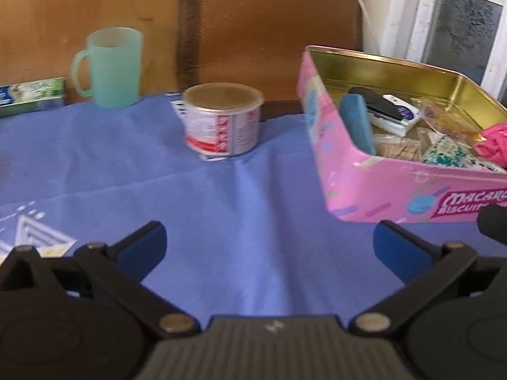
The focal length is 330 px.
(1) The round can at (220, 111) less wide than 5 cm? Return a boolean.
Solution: false
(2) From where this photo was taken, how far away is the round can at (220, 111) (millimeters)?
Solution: around 326 mm
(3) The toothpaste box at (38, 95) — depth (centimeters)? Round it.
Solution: around 39 cm
